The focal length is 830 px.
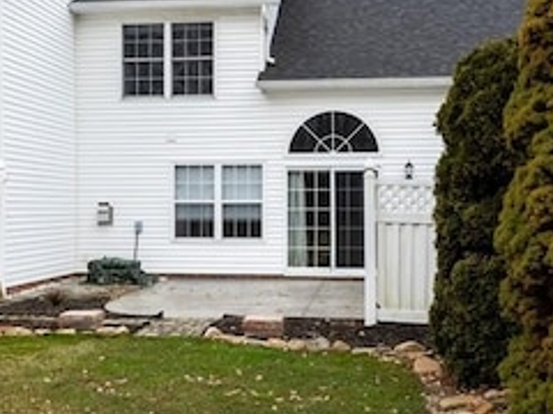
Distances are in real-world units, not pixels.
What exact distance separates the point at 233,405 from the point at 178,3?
10.1 m

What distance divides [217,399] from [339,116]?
9.05 meters

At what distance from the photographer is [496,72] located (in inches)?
257

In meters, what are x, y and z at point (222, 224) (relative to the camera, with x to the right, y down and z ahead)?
(-0.98, 0.31, 14.83)

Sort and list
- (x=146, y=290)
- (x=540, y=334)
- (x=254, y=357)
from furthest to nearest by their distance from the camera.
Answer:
(x=146, y=290) > (x=254, y=357) > (x=540, y=334)

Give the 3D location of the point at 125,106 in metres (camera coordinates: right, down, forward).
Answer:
(-2.75, -1.82, 15.06)

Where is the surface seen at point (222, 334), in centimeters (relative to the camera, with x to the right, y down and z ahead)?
(-60, 140, 907)

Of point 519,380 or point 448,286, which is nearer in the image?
point 519,380

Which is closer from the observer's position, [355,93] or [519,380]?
[519,380]

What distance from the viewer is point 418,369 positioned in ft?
24.5

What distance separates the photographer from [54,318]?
9.94 metres

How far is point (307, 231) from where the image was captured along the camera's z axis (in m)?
14.7

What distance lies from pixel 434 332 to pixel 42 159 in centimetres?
851

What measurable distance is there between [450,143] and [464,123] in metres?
0.35

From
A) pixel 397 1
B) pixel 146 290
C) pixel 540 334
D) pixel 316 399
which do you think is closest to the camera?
pixel 540 334

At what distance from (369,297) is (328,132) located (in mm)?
5724

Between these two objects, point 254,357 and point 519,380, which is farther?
point 254,357

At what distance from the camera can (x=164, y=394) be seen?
20.7 ft

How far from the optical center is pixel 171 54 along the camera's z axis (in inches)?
589

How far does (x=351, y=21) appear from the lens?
1586 cm

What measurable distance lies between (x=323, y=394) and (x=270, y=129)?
8.71 m

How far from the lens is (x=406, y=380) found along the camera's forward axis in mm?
7077

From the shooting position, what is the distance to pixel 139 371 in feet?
23.1
